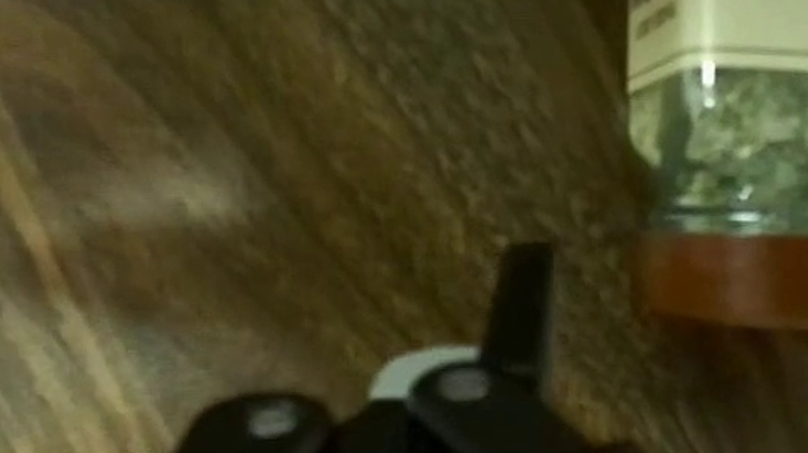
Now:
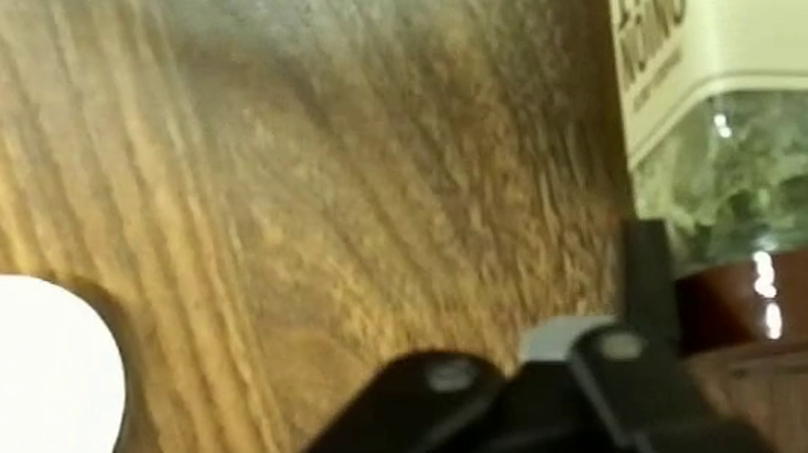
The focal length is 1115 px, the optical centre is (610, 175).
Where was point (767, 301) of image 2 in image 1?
moved
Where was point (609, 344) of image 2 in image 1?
on the gripper
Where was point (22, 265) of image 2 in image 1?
out of view
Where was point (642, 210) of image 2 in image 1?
moved
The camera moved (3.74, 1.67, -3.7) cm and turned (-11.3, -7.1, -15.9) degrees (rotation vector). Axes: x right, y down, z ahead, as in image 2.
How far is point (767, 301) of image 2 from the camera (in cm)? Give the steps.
In image 1: it moved, so can't triangulate
Depth by eye ≈ 14.8 cm
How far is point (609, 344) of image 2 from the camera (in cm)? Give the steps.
In image 1: it moves with the camera, so can't triangulate
Depth by eye ≈ 12.5 cm
